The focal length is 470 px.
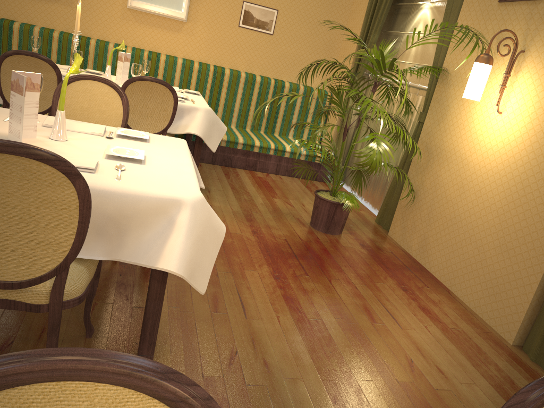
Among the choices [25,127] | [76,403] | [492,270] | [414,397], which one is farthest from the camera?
[492,270]

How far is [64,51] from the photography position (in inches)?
202

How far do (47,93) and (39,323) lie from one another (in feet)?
6.74

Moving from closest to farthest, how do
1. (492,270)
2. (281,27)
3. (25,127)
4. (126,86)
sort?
(25,127)
(492,270)
(126,86)
(281,27)

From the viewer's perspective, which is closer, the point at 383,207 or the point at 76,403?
the point at 76,403

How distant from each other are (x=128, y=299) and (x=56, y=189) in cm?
118

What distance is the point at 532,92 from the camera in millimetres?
2952

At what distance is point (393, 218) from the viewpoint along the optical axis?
14.1ft

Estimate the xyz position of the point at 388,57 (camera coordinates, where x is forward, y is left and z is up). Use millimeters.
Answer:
(3578, -882, 1116)

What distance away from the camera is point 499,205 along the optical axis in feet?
10.1

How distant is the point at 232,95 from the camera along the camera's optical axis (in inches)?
225

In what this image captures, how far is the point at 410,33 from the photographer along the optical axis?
4.79 metres

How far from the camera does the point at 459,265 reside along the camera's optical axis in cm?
338

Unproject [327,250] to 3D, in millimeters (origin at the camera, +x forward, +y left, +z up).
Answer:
(3627, -427, -358)

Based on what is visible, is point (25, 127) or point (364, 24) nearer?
point (25, 127)

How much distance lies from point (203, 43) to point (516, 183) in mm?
3965

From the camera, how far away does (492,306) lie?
303 centimetres

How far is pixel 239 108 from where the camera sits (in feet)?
19.0

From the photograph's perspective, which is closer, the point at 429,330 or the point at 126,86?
the point at 429,330

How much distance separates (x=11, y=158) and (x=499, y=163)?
115 inches

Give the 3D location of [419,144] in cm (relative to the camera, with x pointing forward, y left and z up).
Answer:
(405, -127, 51)

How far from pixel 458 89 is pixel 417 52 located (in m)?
1.22

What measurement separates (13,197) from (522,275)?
2738 mm
